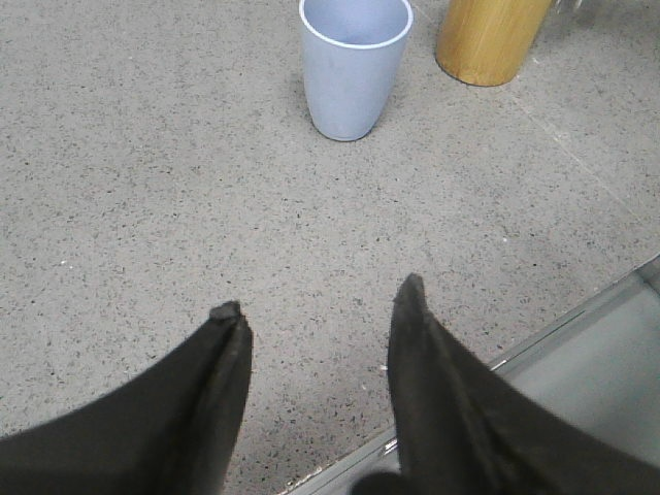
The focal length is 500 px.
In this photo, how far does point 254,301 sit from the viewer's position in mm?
339

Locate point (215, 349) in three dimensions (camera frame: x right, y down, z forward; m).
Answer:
(-0.021, 0.023, 0.093)

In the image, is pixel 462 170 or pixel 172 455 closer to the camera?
pixel 172 455

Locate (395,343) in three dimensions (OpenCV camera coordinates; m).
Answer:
(0.015, 0.028, 0.120)

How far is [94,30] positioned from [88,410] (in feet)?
1.626

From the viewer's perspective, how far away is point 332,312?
0.338m

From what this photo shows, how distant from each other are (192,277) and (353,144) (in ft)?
0.557

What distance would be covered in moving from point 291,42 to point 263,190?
6.96 inches

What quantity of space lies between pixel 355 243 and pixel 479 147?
144 mm

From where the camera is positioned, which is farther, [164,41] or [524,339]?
[164,41]

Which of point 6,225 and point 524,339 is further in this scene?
point 6,225

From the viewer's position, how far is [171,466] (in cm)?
6.9

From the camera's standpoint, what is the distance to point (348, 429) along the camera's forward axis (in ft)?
0.980

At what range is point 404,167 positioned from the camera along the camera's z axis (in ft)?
1.343

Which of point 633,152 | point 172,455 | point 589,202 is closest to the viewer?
point 172,455

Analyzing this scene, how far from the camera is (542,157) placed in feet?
1.390

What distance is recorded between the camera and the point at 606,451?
6.6 centimetres

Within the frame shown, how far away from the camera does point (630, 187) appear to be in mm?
411

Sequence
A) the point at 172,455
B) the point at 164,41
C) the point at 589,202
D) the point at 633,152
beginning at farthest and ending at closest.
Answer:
the point at 164,41 > the point at 633,152 > the point at 589,202 > the point at 172,455

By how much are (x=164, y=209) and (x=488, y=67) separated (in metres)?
0.302

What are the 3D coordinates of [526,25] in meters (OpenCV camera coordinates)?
(0.160, -0.163, 0.418)

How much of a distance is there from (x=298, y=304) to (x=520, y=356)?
14.9 cm

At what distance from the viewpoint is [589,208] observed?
39.7cm
